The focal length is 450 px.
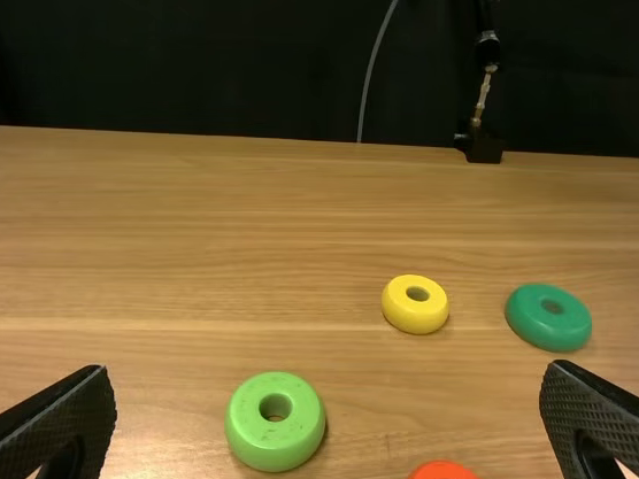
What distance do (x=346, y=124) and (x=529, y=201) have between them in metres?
0.29

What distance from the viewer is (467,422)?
0.26 metres

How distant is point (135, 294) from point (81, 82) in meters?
0.45

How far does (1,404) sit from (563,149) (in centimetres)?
81.1

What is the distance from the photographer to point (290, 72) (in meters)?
0.64

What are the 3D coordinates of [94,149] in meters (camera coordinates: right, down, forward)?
(-0.269, -0.107, 0.532)

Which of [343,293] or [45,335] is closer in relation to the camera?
[45,335]

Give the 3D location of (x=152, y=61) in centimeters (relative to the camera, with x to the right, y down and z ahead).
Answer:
(-23.4, -24.9, 61.8)

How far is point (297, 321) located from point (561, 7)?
62.1 centimetres

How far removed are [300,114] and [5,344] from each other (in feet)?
1.62

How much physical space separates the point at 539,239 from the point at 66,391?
17.71 inches

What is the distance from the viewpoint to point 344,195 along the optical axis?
48.5 centimetres

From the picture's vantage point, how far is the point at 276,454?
0.22 m

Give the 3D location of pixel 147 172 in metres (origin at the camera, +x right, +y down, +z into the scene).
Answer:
(-0.189, -0.073, 0.492)

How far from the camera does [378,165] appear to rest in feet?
1.83

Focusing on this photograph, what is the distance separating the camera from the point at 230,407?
0.23 m

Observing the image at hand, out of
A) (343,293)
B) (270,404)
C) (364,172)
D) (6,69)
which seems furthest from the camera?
(6,69)

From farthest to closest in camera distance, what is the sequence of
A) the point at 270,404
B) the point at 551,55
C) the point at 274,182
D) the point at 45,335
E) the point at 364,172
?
the point at 551,55 → the point at 364,172 → the point at 274,182 → the point at 45,335 → the point at 270,404

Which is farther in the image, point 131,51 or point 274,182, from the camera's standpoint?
point 131,51

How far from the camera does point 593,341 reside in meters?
0.33

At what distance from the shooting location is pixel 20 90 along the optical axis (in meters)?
0.63

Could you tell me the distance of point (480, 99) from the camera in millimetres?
596

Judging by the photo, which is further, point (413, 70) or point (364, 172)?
point (413, 70)
